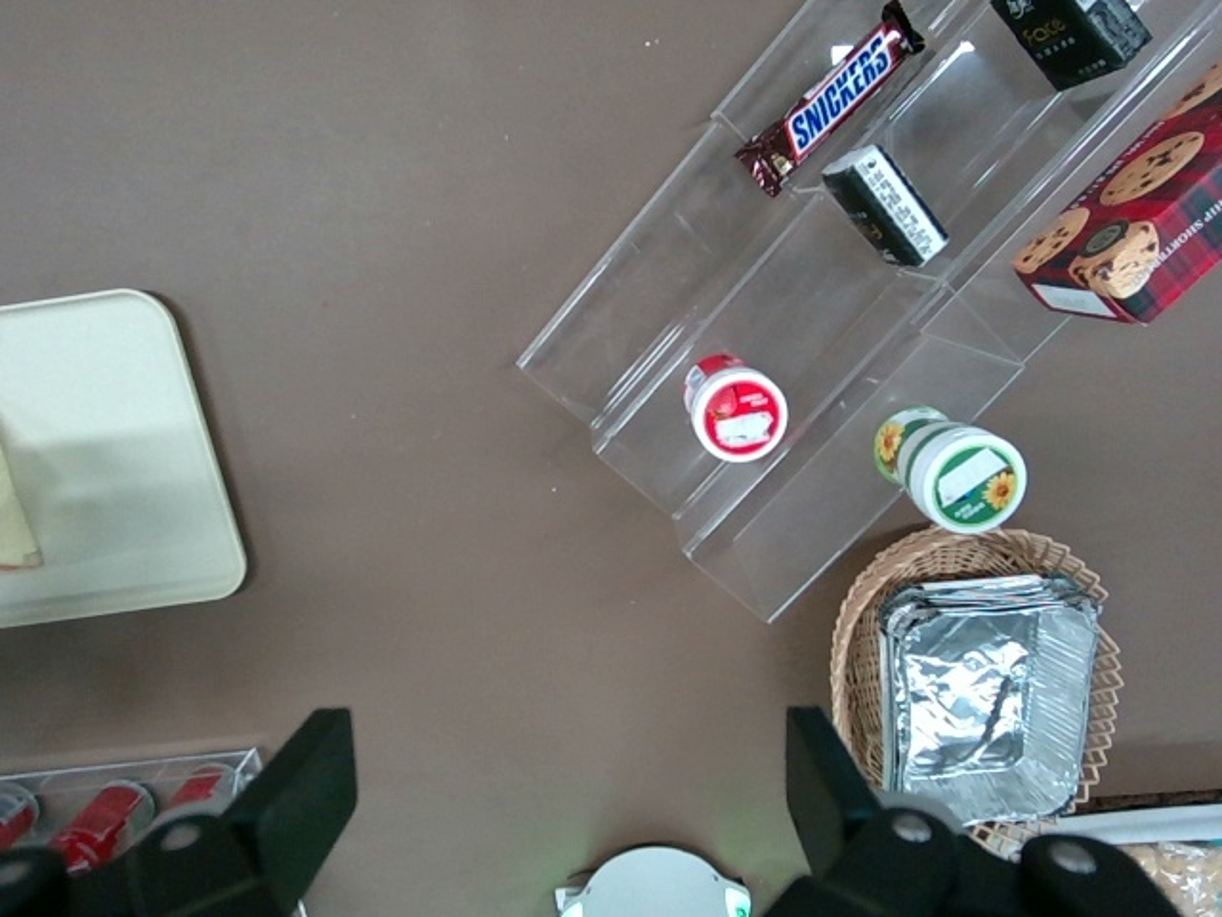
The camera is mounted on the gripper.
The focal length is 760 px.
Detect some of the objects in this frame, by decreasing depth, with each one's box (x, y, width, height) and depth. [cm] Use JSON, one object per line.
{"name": "wicker basket", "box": [831, 529, 292, 329], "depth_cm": 62.5}
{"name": "foil-wrapped tray", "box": [880, 575, 220, 250], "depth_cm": 60.2}
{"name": "clear plastic bin", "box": [592, 195, 344, 319], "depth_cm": 58.3}
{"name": "clear plastic display rack", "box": [519, 0, 703, 621], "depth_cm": 56.8}
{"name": "clear plastic bin", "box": [676, 332, 346, 287], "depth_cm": 56.2}
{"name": "clear plastic bin", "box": [519, 126, 283, 296], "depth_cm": 55.8}
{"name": "brown chocolate bar", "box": [735, 0, 189, 197], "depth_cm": 46.8}
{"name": "small black box", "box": [823, 145, 124, 121], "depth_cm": 40.3}
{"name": "white tub with red label", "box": [684, 353, 105, 109], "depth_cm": 38.9}
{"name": "white tub with green label", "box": [874, 409, 153, 126], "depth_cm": 38.1}

